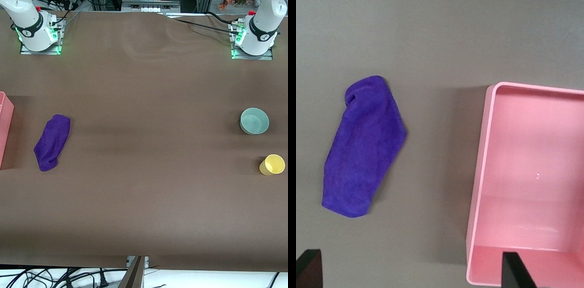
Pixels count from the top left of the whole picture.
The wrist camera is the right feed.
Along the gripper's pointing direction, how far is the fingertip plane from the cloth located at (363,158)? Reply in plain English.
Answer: Depth-wise, along the approach, the cloth located at (363,158) lies in front of the fingers by 0.35 metres.
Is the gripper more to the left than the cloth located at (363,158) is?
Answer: no
